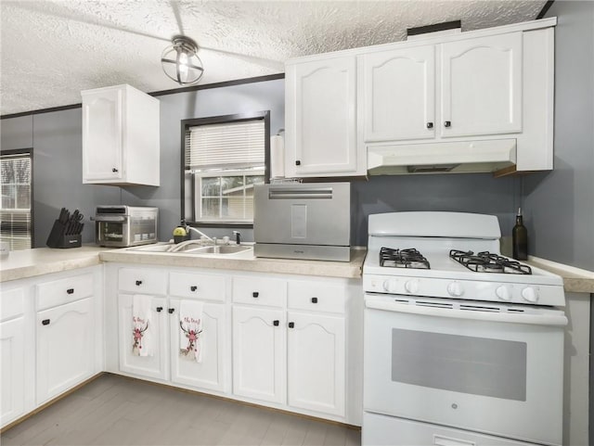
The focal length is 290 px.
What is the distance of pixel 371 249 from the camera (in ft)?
6.33

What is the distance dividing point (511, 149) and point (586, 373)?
3.60 ft

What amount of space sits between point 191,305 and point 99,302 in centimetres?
77

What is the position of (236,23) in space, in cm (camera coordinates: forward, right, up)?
(177, -37, 122)

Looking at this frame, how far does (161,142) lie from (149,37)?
0.98m

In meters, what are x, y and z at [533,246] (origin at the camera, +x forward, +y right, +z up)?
(1.73, 1.41, -0.14)

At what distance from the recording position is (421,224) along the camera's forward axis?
1871mm

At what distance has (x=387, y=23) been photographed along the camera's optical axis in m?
1.76

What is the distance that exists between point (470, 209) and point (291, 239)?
4.04 ft

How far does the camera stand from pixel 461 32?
5.66 feet

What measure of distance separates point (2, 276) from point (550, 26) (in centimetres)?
316

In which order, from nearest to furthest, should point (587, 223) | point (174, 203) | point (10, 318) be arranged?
point (587, 223)
point (10, 318)
point (174, 203)

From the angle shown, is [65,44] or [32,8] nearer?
[32,8]

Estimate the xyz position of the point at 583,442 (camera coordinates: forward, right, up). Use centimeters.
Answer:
(128, 127, -97)

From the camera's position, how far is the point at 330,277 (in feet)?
5.32

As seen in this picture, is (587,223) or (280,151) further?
(280,151)

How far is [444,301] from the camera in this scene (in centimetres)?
130

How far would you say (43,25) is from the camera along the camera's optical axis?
180 cm

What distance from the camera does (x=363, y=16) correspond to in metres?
1.69

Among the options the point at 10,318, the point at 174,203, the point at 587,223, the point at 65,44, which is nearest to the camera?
the point at 587,223

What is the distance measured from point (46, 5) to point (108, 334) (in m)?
2.08

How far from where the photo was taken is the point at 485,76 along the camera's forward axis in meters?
1.62

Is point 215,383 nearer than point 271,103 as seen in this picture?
Yes
